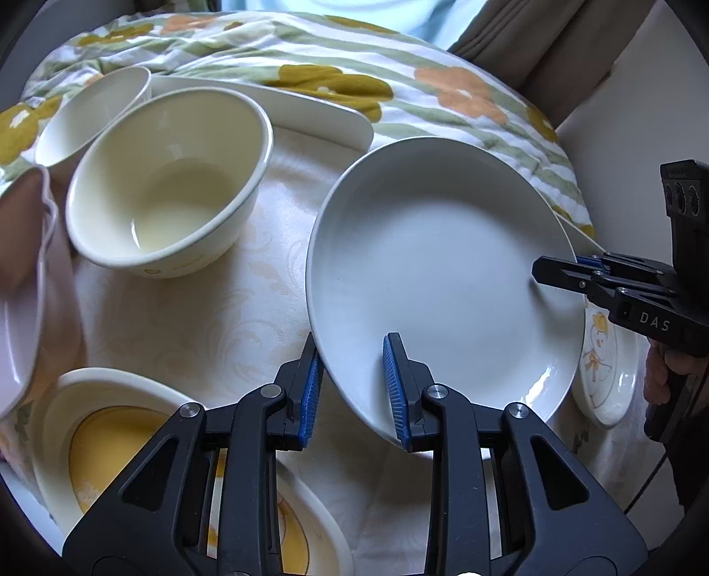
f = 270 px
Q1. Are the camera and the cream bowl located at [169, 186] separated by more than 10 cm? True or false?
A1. True.

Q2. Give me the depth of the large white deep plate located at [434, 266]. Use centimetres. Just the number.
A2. 14.6

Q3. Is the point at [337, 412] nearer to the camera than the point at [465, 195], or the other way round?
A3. point at [337, 412]

